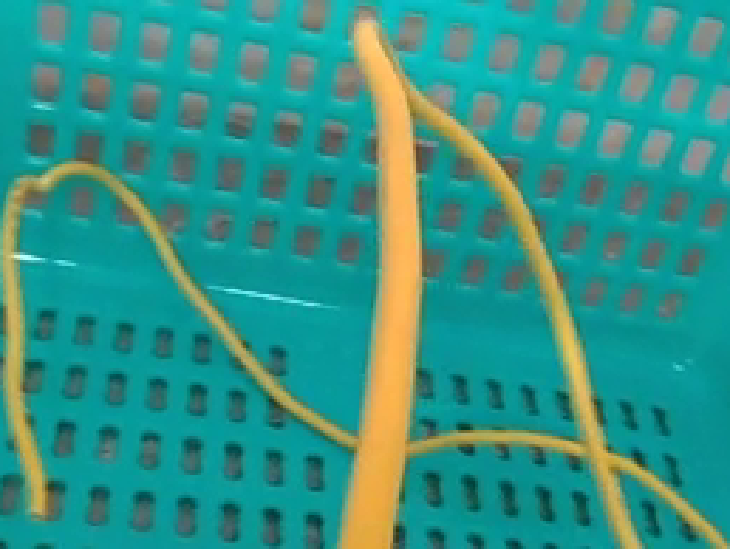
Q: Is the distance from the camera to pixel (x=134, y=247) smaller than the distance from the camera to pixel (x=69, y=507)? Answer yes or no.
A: no
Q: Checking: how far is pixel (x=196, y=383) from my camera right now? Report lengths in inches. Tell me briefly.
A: The estimated depth of pixel (x=196, y=383) from the camera is 9.8 inches.
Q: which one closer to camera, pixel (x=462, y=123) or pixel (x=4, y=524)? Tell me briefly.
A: Between pixel (x=462, y=123) and pixel (x=4, y=524), the one more in the foreground is pixel (x=4, y=524).
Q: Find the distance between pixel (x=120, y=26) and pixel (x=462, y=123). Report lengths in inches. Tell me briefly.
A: The real-world distance between pixel (x=120, y=26) and pixel (x=462, y=123) is approximately 3.0 inches.
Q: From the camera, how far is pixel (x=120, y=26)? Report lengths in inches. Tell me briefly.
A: Looking through the camera, pixel (x=120, y=26) is about 9.2 inches away.
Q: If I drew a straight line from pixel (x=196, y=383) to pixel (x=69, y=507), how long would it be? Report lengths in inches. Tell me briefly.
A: The distance of pixel (x=196, y=383) from pixel (x=69, y=507) is about 1.7 inches.
